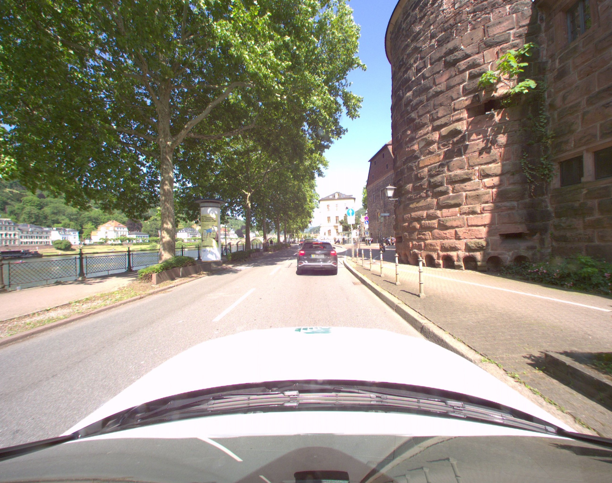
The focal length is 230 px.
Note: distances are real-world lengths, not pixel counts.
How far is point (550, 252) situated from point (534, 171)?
8.70ft

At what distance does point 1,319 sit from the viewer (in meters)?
4.98

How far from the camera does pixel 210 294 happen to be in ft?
22.6

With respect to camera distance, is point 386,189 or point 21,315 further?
point 386,189

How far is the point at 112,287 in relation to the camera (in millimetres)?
8005

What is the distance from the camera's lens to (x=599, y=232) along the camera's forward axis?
609cm

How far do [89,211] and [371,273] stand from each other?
1145cm

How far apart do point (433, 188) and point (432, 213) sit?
991 millimetres

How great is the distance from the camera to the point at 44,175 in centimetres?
842

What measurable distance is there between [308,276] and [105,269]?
32.3 feet

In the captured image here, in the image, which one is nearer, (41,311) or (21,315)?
(21,315)

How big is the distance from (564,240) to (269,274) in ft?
34.2

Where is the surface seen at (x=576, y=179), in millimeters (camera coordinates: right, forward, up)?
(7872, 6765, 1765)

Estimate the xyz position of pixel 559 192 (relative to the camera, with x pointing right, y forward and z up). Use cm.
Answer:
(769, 706, 144)

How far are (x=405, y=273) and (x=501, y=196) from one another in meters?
4.05

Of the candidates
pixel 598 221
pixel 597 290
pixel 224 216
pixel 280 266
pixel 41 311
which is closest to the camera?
pixel 597 290

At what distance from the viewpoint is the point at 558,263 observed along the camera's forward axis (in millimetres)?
5888

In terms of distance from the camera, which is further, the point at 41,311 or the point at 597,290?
the point at 41,311

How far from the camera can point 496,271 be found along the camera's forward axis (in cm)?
813

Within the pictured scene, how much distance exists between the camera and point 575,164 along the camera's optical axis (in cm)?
680

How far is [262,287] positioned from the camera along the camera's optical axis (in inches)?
295

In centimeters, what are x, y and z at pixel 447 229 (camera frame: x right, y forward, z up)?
(528, 884, 42)

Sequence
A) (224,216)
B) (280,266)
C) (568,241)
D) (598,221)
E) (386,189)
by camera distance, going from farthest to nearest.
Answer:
(224,216), (280,266), (386,189), (568,241), (598,221)
